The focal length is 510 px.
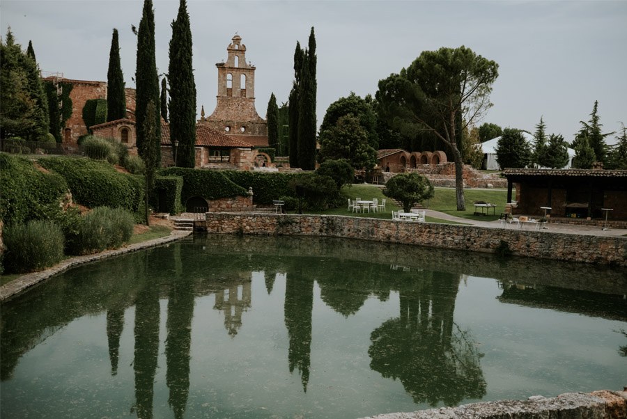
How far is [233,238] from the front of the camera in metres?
23.3

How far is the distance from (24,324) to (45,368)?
247 cm

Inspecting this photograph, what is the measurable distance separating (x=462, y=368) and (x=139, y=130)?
23.4 meters

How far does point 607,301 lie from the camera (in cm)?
1350

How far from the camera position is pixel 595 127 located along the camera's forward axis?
146 feet

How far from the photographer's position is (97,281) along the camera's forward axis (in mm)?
13688

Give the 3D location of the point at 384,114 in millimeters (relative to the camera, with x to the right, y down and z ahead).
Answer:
(4251, -5661, 30125)

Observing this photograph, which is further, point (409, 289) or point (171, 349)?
point (409, 289)

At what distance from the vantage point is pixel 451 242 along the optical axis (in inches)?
847

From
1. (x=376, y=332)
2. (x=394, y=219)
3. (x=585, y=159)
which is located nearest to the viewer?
(x=376, y=332)

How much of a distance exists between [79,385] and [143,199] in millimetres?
16955

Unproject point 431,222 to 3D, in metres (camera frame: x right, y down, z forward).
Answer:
(5.34, 0.58, 22.89)

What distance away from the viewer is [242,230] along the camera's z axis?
80.8 feet

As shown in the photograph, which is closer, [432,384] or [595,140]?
[432,384]

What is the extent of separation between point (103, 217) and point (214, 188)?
12.2 meters

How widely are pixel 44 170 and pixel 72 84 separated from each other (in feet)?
83.9

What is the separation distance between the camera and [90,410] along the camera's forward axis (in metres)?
6.70

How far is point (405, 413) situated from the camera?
16.2 feet

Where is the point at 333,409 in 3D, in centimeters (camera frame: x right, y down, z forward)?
(27, 275, 695)

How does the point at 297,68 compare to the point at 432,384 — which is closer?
the point at 432,384

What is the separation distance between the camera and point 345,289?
1428cm

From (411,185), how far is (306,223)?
17.8ft

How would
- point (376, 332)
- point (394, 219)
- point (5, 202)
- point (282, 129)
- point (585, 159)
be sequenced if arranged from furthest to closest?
point (282, 129)
point (585, 159)
point (394, 219)
point (5, 202)
point (376, 332)
